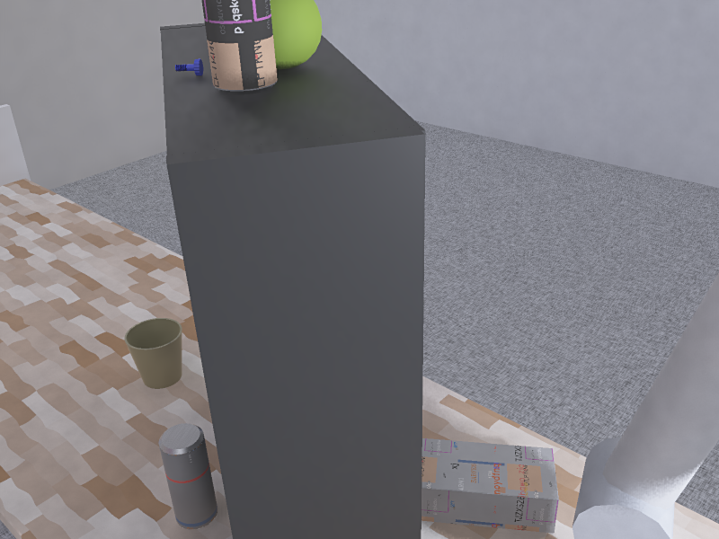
Camera-wise, the bolt at pixel (194, 67) or the cup at pixel (157, 360), which is closer?
[1] the bolt
[2] the cup
[1] the bolt

Could you estimate how far the box at pixel (489, 485) is from the camera?
[1] 86.4cm
[2] 57.9cm
[1] 86.4cm

How far is the can at pixel (189, 475) from me, looking through this camera?
[1] 162.6cm
[2] 84.6cm
[3] 44.1cm
[4] 312.2cm
[2] 84.6cm

What is the distance between the camera and pixel (286, 164)?
[1] 83.9cm
[2] 25.2cm
[3] 46.0cm
[3] 46.0cm

Of pixel (278, 8) and pixel (46, 428), is the latter farther from the camera?
[1] No
[2] Yes
[2] Yes

which one closer to camera, pixel (195, 394) or pixel (429, 478)?
[1] pixel (195, 394)
[2] pixel (429, 478)
[2] pixel (429, 478)

From where this photo was taken, how far away is pixel (177, 296)?
[1] 272.3cm
[2] 139.3cm
[2] 139.3cm

How far away does pixel (533, 508) sit from the point where this was shot?
[1] 134.2cm
[2] 210.9cm
[3] 85.4cm
[4] 54.4cm
[3] 85.4cm

